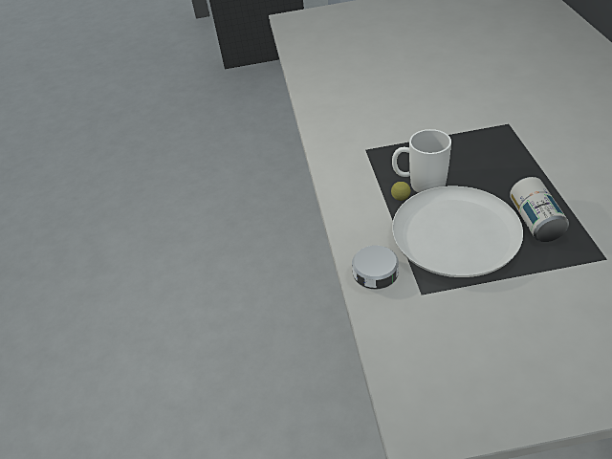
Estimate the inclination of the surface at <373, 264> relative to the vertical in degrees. 90 deg
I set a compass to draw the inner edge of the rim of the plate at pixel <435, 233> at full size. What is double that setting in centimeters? 23.9 centimetres
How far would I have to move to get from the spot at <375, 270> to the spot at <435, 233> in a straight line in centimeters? 16.7 centimetres
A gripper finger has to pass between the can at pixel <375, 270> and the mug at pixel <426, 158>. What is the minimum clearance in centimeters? 19.4 centimetres
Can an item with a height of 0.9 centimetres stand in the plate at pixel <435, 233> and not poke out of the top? yes
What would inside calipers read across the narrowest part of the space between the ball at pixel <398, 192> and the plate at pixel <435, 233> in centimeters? 1.4 centimetres
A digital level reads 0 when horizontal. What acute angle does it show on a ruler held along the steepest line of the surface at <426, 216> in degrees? 0 deg
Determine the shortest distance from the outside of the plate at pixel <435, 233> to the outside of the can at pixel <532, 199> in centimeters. 0.8 centimetres
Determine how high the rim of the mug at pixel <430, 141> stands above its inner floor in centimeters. 10.9 centimetres
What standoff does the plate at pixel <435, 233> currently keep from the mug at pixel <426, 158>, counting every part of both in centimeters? 0.8 centimetres
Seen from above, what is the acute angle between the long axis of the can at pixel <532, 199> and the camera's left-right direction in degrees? 82 deg
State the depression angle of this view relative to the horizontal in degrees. 44 deg
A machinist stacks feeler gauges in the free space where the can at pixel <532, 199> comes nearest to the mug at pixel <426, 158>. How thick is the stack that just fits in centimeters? 13.1 centimetres
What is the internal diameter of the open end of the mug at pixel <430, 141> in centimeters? 7.6 centimetres
